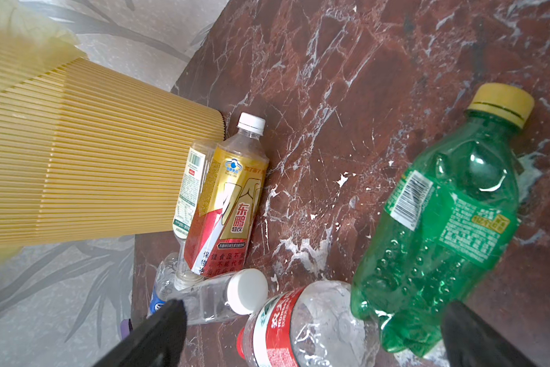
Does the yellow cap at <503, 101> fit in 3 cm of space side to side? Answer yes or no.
yes
